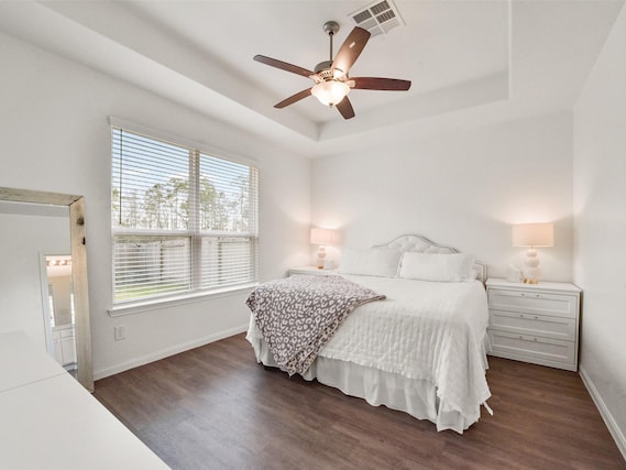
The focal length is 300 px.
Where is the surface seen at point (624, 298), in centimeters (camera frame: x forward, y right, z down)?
(167, 181, 37)

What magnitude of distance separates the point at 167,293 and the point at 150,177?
1.16 m

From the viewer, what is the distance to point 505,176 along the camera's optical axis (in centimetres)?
341

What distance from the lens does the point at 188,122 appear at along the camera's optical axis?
3.27 metres

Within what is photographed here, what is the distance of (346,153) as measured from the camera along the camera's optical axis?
15.3ft

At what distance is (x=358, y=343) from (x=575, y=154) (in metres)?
2.92

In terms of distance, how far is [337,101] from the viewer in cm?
220

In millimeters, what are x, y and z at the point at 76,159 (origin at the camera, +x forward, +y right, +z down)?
(2515, -1905, -614)

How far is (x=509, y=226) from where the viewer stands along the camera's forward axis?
3.37 meters

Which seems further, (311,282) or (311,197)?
(311,197)

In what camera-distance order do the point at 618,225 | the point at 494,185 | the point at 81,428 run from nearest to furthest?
1. the point at 81,428
2. the point at 618,225
3. the point at 494,185

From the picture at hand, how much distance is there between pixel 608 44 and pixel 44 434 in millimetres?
3446

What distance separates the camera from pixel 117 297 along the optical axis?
2.75 meters

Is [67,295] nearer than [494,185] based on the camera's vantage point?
Yes

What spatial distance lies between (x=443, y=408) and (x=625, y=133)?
6.35 feet

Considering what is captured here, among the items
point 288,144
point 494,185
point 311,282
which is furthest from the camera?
point 288,144

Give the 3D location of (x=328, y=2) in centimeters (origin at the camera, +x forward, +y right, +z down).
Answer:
(212, 11, -164)

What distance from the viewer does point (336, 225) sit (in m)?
4.76

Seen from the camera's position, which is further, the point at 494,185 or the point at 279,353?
the point at 494,185

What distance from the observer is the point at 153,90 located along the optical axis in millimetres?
2929

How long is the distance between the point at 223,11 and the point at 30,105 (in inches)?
62.0

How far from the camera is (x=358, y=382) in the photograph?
87.8 inches

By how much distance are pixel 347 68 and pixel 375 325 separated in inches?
71.0
